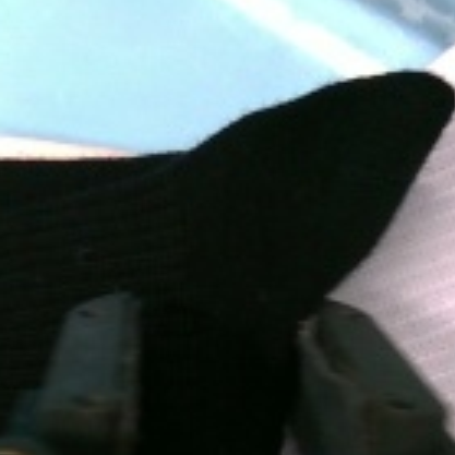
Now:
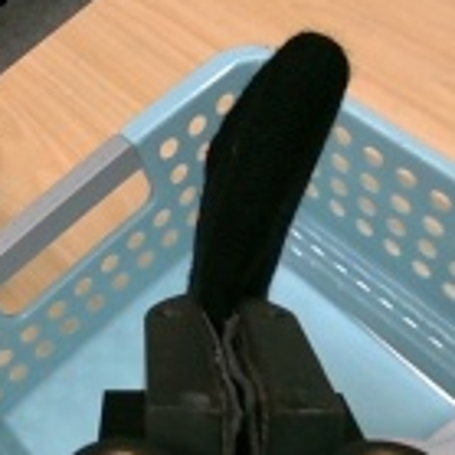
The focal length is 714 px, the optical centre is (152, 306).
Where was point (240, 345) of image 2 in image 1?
on the gripper
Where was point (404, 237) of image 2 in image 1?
out of view
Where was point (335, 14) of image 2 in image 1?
out of view
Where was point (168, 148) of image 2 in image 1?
out of view
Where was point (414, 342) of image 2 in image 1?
out of view
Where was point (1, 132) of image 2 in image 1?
out of view
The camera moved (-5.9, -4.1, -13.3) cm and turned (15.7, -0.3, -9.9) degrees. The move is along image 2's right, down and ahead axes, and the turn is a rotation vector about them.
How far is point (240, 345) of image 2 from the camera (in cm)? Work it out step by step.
Match in image 1: it moves with the camera, so can't triangulate
Estimated depth ≈ 9.5 cm
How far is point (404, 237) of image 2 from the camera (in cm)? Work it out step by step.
Match in image 1: out of view, so can't triangulate
Estimated depth ≈ 27.9 cm
